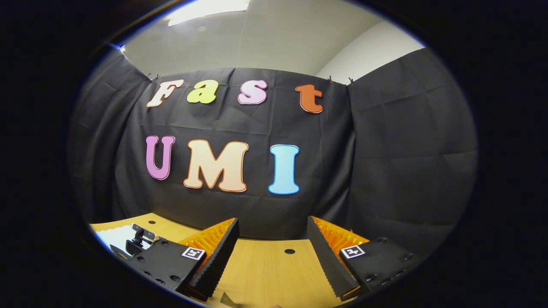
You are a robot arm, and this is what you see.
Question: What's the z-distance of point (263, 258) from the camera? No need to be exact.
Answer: About 496 mm

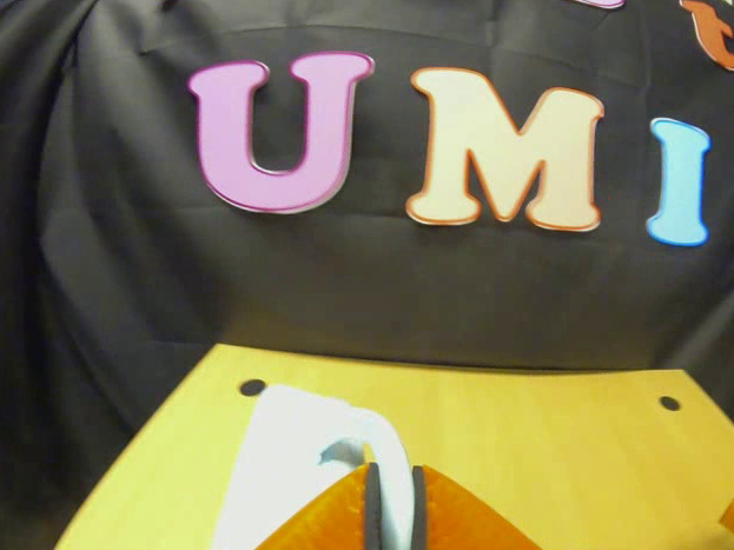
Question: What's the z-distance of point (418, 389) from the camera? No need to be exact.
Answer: About 640 mm

